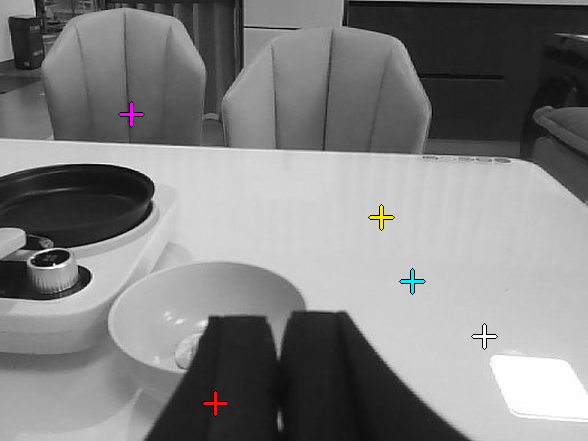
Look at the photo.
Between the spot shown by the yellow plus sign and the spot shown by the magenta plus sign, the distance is one hundred thirty-one centimetres.
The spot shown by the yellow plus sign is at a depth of sixty-seven centimetres.
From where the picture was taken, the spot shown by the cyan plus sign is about fifty-three centimetres away.
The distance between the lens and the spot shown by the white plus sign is forty-six centimetres.
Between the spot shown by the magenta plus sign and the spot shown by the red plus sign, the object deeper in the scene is the spot shown by the magenta plus sign.
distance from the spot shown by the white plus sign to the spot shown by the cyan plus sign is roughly nine centimetres
